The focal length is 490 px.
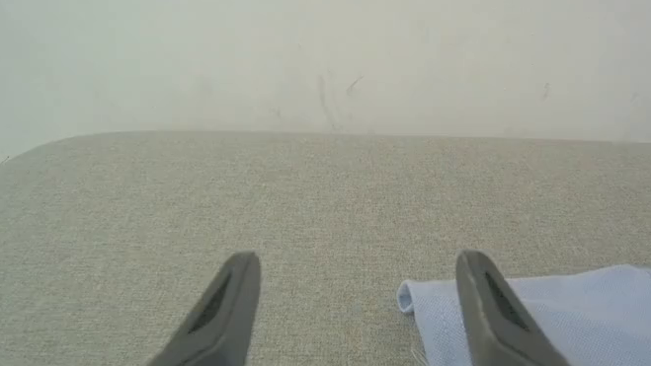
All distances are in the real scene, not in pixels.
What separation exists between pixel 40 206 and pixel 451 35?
0.43 m

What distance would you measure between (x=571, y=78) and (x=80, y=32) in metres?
0.57

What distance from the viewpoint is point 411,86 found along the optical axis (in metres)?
0.58

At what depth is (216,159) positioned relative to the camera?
1.348 ft

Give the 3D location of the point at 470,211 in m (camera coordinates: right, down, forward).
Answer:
(0.095, 0.019, 0.314)

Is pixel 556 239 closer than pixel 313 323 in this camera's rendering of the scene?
No

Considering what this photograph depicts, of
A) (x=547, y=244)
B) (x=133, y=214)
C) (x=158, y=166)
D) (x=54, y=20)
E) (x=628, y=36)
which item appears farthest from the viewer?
(x=54, y=20)

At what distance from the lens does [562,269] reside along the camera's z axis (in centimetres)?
25.9

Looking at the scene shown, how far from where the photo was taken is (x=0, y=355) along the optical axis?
0.25m

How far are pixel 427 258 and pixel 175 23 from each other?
0.43m

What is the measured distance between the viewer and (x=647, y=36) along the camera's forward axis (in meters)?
0.51

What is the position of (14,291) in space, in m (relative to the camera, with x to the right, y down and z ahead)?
(-0.175, 0.062, 0.287)

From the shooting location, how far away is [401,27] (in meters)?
0.54

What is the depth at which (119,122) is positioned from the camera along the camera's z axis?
0.65 metres

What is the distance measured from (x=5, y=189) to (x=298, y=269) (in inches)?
10.64

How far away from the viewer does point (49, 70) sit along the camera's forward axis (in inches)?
24.55

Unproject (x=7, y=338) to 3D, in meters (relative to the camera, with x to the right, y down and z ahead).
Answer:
(-0.160, 0.079, 0.256)

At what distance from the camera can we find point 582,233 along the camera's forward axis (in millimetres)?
288

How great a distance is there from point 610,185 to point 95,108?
1.935ft

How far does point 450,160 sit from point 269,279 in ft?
0.62

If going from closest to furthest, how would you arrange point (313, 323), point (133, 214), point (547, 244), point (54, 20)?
point (313, 323) < point (547, 244) < point (133, 214) < point (54, 20)

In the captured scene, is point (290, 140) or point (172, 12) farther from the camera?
point (172, 12)

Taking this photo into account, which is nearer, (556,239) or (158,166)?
(556,239)
